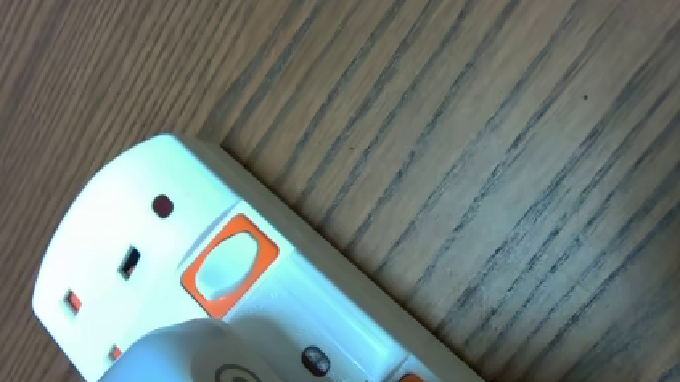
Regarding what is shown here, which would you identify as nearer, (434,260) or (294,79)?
(434,260)

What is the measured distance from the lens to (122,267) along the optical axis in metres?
0.14

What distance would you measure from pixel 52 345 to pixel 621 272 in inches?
7.30

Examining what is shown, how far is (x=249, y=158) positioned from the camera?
153 millimetres

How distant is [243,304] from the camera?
12.0cm

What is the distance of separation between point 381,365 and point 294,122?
7.1 centimetres

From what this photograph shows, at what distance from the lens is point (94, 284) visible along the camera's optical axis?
14.3 centimetres

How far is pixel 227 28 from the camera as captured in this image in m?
0.16

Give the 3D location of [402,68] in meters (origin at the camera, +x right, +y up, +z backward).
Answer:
(0.016, 0.030, -0.131)

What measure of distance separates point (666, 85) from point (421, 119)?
54 mm

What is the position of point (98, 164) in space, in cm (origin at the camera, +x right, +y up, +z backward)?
(-8.0, 0.8, -18.4)

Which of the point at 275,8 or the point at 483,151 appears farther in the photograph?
the point at 275,8

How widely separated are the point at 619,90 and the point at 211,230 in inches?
3.85

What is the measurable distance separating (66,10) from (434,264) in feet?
0.53

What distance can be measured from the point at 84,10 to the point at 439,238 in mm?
149

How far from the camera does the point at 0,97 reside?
0.21 m

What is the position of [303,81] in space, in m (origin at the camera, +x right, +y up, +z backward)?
(-0.009, 0.030, -0.146)

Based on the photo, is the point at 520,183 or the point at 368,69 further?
the point at 368,69

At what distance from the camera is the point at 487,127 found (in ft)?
0.39

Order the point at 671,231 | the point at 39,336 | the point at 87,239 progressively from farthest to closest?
1. the point at 39,336
2. the point at 87,239
3. the point at 671,231

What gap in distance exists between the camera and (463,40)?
0.406 feet

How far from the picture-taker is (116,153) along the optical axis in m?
0.18

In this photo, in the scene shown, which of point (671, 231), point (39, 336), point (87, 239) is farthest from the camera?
point (39, 336)
